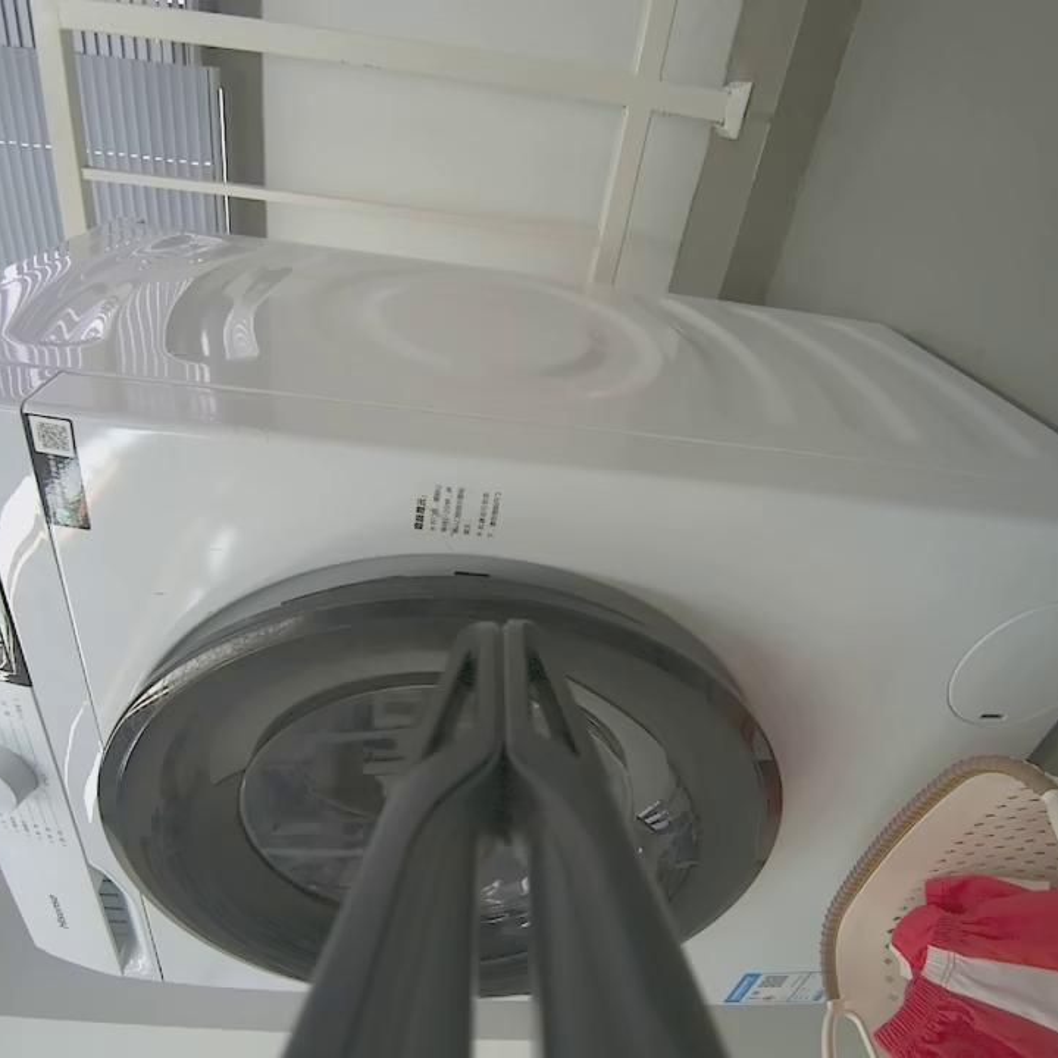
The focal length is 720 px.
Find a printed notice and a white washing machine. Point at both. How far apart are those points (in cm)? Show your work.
Printed notice: pixel (457, 512), depth: about 39.9 cm
White washing machine: pixel (228, 460), depth: about 38.6 cm
Gap in the image plane: about 12.5 cm
Depth gap = 39.9 - 38.6 = 1.3 cm
Distance = sqrt(gap in the image plane^2 + depth gap^2) = sqrt(12.5^2 + 1.3^2) = 12.6 cm
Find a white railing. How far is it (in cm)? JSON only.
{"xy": [634, 90], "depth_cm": 103.6}
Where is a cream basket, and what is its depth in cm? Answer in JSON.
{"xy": [999, 820], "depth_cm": 46.8}
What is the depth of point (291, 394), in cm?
41.4
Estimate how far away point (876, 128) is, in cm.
81.8
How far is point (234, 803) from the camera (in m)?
0.53
